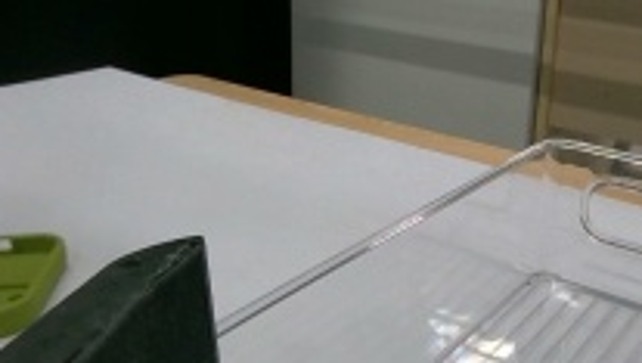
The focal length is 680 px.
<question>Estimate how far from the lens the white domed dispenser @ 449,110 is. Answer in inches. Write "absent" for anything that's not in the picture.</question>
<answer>absent</answer>
<question>what depth is point 209,113 at
Answer in inches.</question>
<answer>About 24.4 inches.</answer>
<question>farther from camera: point 48,277 than point 358,330?</question>
<answer>Yes.</answer>
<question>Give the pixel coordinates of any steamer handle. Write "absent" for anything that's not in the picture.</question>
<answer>absent</answer>
<question>Any case in view?</question>
<answer>Yes.</answer>
